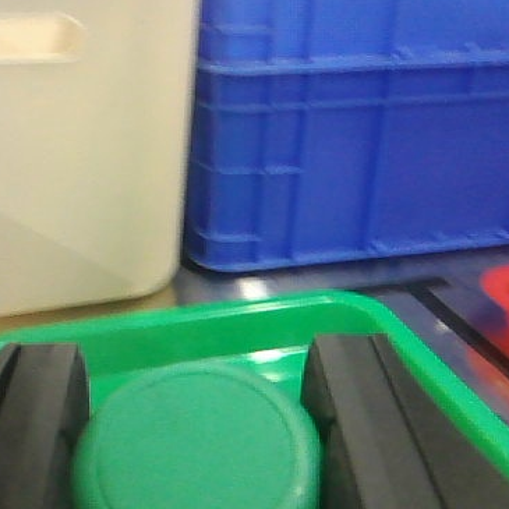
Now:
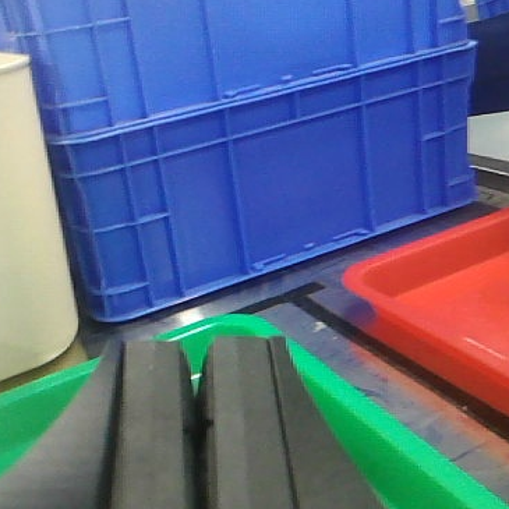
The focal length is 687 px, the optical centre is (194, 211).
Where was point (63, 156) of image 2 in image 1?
[206, 84]
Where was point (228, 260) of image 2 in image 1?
[348, 232]
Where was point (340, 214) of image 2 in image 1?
[484, 210]
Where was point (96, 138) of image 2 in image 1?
[248, 71]
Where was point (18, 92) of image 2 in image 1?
[184, 5]
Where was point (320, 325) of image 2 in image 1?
[443, 327]
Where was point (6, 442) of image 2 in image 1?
[93, 372]
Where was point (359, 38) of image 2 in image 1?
out of view
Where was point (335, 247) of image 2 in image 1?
[469, 245]
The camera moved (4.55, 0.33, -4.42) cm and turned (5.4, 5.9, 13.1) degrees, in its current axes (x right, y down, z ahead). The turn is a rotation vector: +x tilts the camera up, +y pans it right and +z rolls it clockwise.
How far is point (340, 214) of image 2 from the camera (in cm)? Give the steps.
Match in image 1: (484, 210)
Lens distortion: small
Without the rotation = (484, 210) rotated by (-5.4, -5.9, -13.1) degrees = (404, 218)
Parallax in x = 404 - 340 = 64 px
Pixels from centre = 404 - 194 = 210 px
Depth = (focal length * move right - pixels from centre * move ahead) / parallax = (687 * 4.55 - 210 * (-4.42)) / 64 = (3125.85 - (-928.2)) / 64 = 4054.05 / 64 = 63.3 cm
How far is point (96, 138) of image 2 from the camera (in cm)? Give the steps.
Match in image 1: (248, 71)
Lens distortion: small
Without the rotation = (248, 71) rotated by (-5.4, -5.9, -13.1) degrees = (152, 137)
Parallax in x = 152 - 96 = 56 px
Pixels from centre = 152 - 194 = -42 px
Depth = (focal length * move right - pixels from centre * move ahead) / parallax = (687 * 4.55 - (-42) * (-4.42)) / 56 = (3125.85 - 185.64) / 56 = 2940.21 / 56 = 52.5 cm
